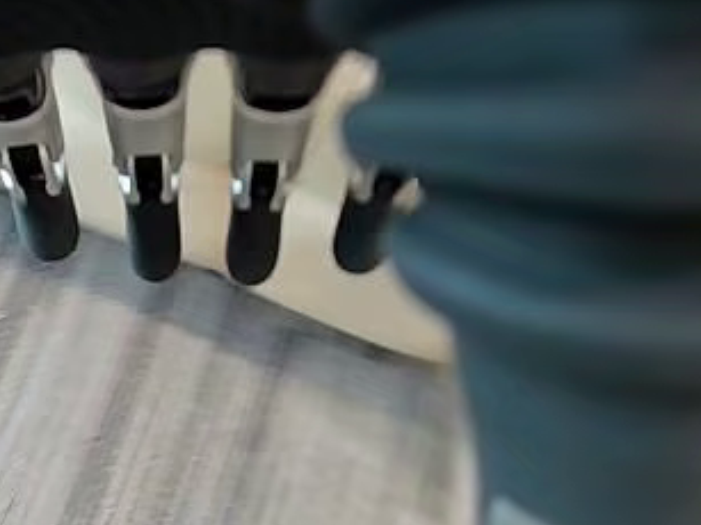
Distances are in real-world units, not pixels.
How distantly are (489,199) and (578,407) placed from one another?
0.75 inches

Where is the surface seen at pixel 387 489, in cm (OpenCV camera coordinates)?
(3.4, 20.6, 63.2)

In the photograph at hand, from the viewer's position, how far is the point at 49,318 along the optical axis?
0.603m

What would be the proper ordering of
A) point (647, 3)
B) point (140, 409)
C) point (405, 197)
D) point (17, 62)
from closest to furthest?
point (647, 3) < point (405, 197) < point (17, 62) < point (140, 409)

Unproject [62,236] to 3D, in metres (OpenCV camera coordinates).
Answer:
(-0.081, -0.008, 0.198)

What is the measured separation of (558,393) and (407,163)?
0.081 ft

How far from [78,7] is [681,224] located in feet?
0.224

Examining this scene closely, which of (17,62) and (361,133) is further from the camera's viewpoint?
(17,62)

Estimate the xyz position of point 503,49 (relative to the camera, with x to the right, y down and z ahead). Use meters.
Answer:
(0.011, -0.016, 0.060)

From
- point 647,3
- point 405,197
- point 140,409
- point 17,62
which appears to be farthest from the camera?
point 140,409

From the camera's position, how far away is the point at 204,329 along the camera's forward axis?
2.103 ft

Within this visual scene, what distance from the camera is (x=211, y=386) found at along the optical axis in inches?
24.46

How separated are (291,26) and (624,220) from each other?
0.047 metres

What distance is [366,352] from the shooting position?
68.0 cm

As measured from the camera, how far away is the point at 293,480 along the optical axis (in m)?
0.609

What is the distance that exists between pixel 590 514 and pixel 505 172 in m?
0.031

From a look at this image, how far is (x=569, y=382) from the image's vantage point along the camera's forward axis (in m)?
0.061

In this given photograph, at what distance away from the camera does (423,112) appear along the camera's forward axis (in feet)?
0.216

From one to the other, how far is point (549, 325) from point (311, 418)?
0.596 meters

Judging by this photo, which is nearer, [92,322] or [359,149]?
[359,149]

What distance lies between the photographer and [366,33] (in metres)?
0.068

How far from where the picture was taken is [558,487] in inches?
2.55
